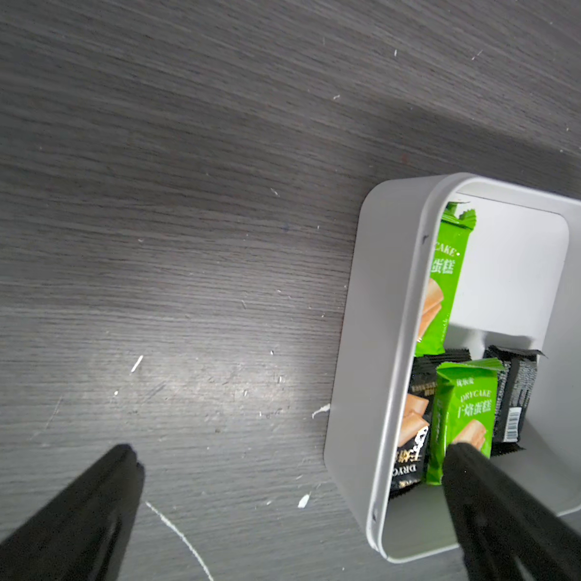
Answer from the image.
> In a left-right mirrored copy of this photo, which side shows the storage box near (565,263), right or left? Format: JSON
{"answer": "left"}
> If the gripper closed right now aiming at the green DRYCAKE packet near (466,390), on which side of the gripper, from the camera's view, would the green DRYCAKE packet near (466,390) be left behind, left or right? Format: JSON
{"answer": "right"}
